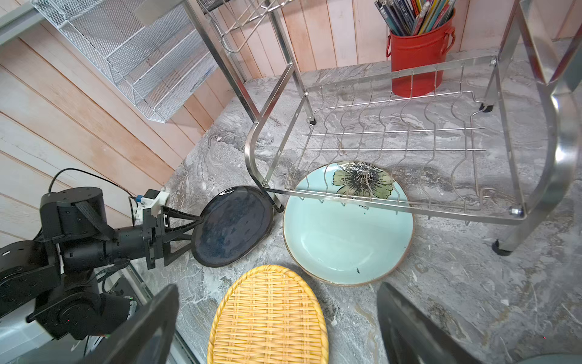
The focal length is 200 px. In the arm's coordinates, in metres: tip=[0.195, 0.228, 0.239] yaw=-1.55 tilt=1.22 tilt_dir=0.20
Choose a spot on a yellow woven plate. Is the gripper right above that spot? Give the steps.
Yellow woven plate: at (267, 318)
Spot straight below the gripper: (355, 338)
Gap right in the picture ≈ -0.116 m
Gap up in the picture ≈ 0.026 m
Picture right, in the arm's axes = (cos(yaw), sin(yaw)) = (cos(-1.55), sin(-1.55)) = (0.021, -1.000)
Picture up, in the arm's axes = (-sin(yaw), cos(yaw)) = (1.000, 0.021)
Move = gap right × picture right + gap up × picture up = -0.116 × (0.021, -1.000) + 0.026 × (1.000, 0.021) = (0.024, 0.117) m
Goal = tip + move = (0.195, 0.228) + (0.024, 0.117) = (0.219, 0.345) m
Distance to move = √(0.024² + 0.117²) = 0.119 m
Lined up (within 0.02 m)? 0.119 ≥ 0.02, so no
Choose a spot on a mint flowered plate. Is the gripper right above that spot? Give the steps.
Mint flowered plate: at (346, 236)
Spot straight below the gripper: (355, 338)
Gap right in the picture ≈ 0.018 m (measured in the arm's xy plane; from this camera angle, the point appears left of the landing spot)
Gap up in the picture ≈ 0.118 m
Picture right, in the arm's axes = (cos(yaw), sin(yaw)) = (cos(-1.55), sin(-1.55)) = (0.021, -1.000)
Picture up, in the arm's axes = (-sin(yaw), cos(yaw)) = (1.000, 0.021)
Move = gap right × picture right + gap up × picture up = 0.018 × (0.021, -1.000) + 0.118 × (1.000, 0.021) = (0.118, -0.016) m
Goal = tip + move = (0.195, 0.228) + (0.118, -0.016) = (0.313, 0.212) m
Distance to move = √(0.118² + (-0.016)²) = 0.119 m
Lined up (within 0.02 m)? 0.119 ≥ 0.02, so no
